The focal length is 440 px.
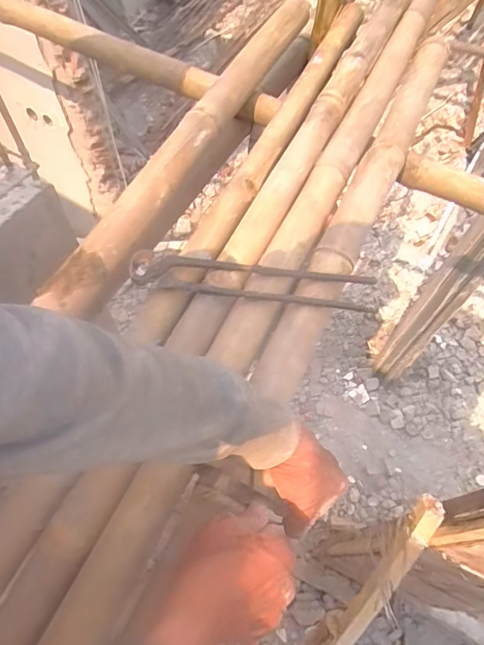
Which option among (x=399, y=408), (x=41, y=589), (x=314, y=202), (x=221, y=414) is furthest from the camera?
(x=399, y=408)

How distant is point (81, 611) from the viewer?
409 mm

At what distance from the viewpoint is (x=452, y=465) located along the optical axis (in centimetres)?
230.1

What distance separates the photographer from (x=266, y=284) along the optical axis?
1.871 ft

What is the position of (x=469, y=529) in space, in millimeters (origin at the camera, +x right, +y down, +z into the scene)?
(411, 375, 796)

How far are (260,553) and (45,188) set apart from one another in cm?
63.9

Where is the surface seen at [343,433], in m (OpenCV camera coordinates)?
(0.560, 0.613, 2.429)

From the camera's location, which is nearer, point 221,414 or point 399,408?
point 221,414

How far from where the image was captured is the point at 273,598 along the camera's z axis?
1.142 feet

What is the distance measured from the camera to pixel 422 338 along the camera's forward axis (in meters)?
2.082

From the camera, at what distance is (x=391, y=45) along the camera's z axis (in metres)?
0.780

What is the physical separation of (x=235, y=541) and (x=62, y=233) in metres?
0.639

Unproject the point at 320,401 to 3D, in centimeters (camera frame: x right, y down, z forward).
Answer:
(44.9, 45.2, 251.4)

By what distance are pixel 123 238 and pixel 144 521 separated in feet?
1.141

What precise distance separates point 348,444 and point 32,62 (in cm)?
223.7

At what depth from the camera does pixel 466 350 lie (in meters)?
2.603

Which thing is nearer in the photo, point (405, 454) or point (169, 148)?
point (169, 148)

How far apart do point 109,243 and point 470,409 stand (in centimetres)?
244.4

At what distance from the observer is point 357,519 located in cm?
222.8

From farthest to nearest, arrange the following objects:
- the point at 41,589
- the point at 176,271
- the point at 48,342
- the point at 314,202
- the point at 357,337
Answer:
1. the point at 357,337
2. the point at 314,202
3. the point at 176,271
4. the point at 41,589
5. the point at 48,342

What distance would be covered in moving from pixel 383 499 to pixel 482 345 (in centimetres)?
110.3

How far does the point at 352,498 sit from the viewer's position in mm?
2279

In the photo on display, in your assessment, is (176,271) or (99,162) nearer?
(176,271)
